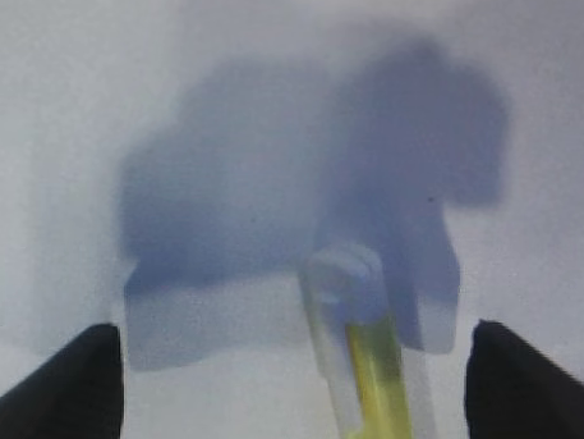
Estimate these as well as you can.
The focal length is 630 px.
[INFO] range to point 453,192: 12.1 cm
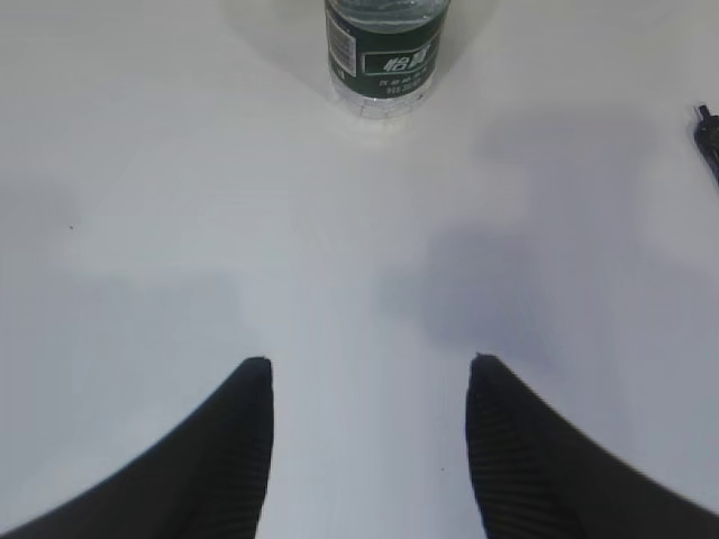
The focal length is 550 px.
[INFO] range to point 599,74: 33.7 cm
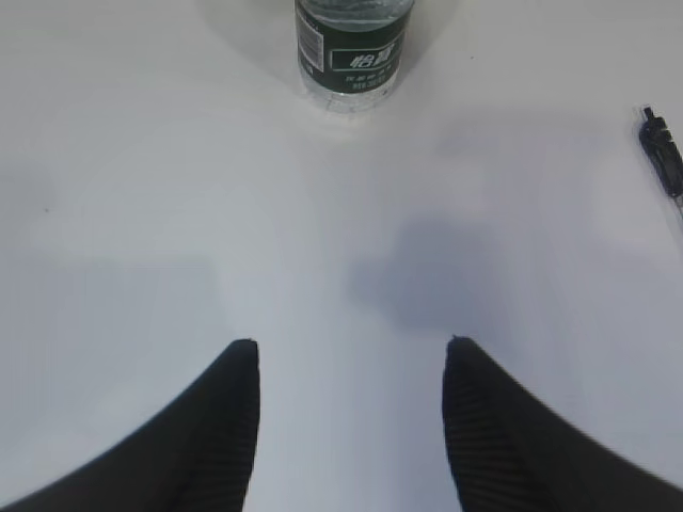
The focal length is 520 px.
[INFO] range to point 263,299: 29.3 cm
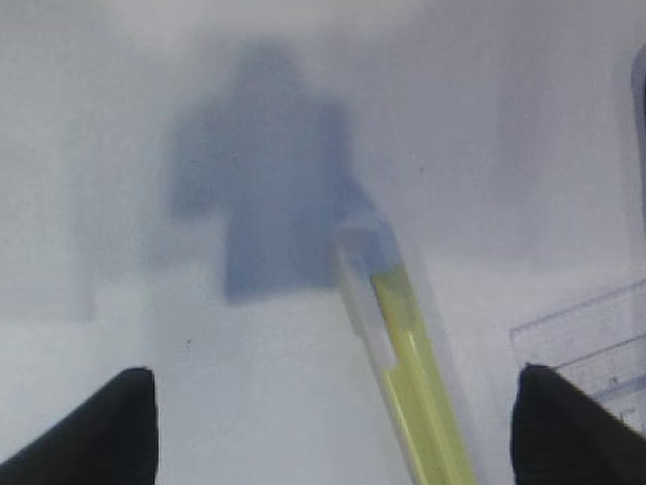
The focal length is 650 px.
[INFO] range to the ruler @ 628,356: 17.4 cm
